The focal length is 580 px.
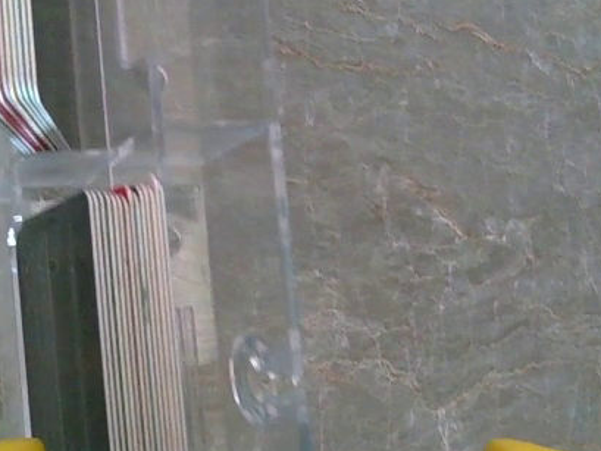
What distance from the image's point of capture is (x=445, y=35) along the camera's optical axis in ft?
0.825

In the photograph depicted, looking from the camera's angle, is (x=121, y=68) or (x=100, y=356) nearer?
(x=100, y=356)

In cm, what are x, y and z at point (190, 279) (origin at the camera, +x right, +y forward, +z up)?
(-3.8, 19.5, -1.9)

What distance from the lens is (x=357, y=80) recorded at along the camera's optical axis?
23.1cm

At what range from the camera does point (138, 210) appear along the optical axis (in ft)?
0.312

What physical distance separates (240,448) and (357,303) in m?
0.069

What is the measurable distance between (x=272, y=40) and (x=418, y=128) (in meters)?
0.069

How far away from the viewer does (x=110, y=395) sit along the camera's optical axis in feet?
0.294

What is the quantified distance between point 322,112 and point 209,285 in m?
0.080

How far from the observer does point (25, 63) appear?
0.088 metres

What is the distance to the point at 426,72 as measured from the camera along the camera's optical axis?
0.805ft

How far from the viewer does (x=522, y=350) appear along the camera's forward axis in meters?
0.250

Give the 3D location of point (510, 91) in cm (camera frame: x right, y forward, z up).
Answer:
(9.3, 26.3, 5.9)

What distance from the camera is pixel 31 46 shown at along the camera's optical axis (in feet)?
0.292

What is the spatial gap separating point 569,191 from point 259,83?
15.4 cm

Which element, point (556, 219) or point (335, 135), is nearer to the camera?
point (335, 135)

